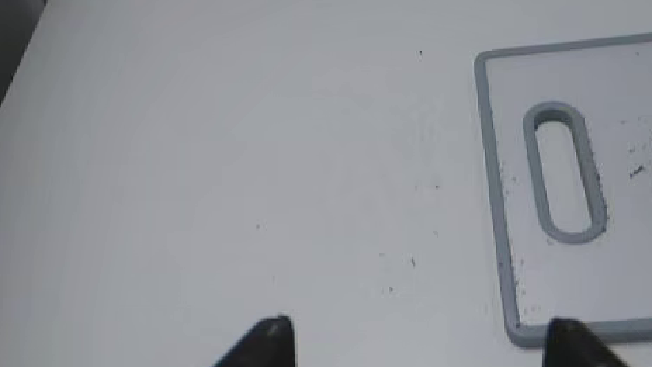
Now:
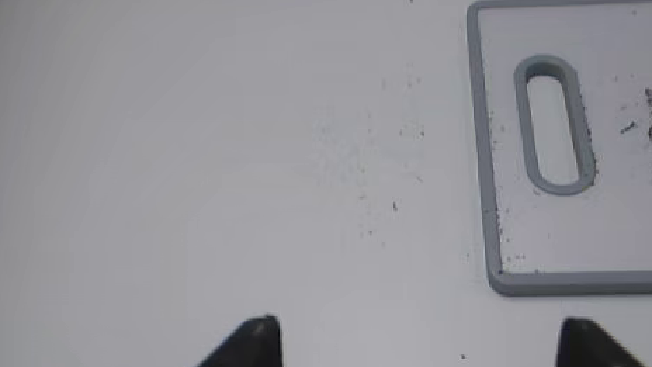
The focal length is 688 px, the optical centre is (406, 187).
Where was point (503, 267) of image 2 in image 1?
[520, 320]
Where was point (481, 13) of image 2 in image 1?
[488, 62]
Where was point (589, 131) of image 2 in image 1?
[598, 176]
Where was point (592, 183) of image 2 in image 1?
[603, 230]
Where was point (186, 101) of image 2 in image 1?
[211, 167]
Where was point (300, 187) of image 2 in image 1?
[321, 247]
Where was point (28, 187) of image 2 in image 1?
[68, 260]
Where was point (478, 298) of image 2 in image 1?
[497, 353]
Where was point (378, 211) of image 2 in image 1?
[397, 267]
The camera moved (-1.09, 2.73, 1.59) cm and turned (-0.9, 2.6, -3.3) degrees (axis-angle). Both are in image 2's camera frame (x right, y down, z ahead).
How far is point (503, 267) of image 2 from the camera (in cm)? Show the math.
Same point in image 1: (520, 320)
Lens distortion: small
Without the rotation = (520, 320) rotated by (0.9, -2.6, 3.3) degrees = (480, 313)
Disparity in y = 313 - 267 = 46 px
Pixels from centre = 313 - 187 = 126 px
Depth = (focal length × move down - pixels from centre × move ahead) / disparity = (688 × 2.73 - 126 × 1.59) / 46 = (1878.24 - 200.34) / 46 = 1677.9 / 46 = 36.5 cm
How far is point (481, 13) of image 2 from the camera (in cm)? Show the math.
Same point in image 1: (488, 62)
Lens distortion: small
Without the rotation = (488, 62) rotated by (0.9, -2.6, 3.3) degrees = (464, 55)
Disparity in y = 55 - 13 = 42 px
Pixels from centre = 55 - 187 = -132 px
Depth = (focal length × move down - pixels from centre × move ahead) / disparity = (688 × 2.73 - (-132) × 1.59) / 42 = (1878.24 - (-209.88)) / 42 = 2088.12 / 42 = 49.7 cm
